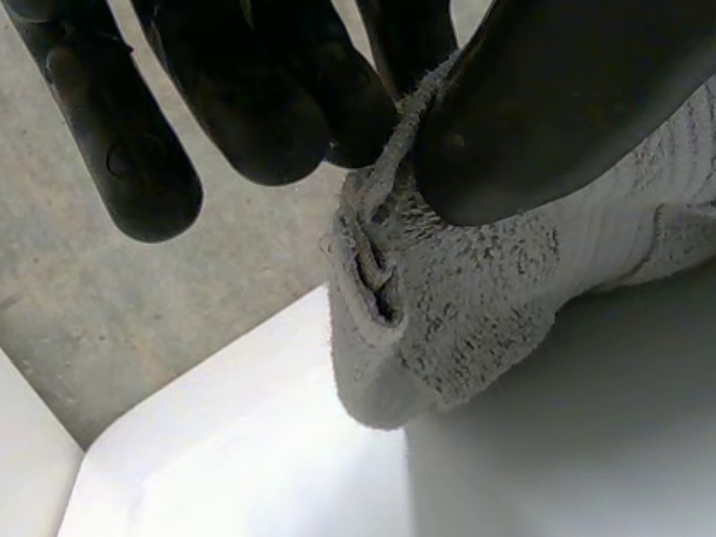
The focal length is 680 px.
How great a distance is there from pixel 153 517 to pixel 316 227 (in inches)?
11.44

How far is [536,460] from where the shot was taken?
0.262 m

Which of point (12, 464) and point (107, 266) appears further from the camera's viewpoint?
point (107, 266)

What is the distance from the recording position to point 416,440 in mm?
320

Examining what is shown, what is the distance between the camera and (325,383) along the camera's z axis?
1.411 ft

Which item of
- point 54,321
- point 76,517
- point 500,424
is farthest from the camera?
point 54,321

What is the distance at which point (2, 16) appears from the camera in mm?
518

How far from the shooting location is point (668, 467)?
224 mm

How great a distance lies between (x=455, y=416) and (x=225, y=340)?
33.9cm

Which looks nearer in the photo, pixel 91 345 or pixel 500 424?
pixel 500 424

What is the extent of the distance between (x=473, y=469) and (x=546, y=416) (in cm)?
3.7

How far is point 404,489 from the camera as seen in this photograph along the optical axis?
29.4 centimetres

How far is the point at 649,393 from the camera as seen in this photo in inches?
10.13

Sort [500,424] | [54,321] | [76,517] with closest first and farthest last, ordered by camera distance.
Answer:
[500,424]
[76,517]
[54,321]

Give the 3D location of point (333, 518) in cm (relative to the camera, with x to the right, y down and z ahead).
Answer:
(-1.1, 11.0, 30.3)

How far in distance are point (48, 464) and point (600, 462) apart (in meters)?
0.429

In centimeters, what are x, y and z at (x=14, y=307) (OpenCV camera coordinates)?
(-28.9, 3.3, 56.7)

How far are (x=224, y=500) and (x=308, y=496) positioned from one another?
67mm

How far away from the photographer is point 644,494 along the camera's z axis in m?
0.221

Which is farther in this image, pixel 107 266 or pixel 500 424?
pixel 107 266

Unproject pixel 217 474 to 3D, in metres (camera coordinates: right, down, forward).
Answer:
(-0.083, 0.121, 0.404)

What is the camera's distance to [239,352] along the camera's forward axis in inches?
22.62

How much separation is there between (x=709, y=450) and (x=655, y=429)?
0.073 ft
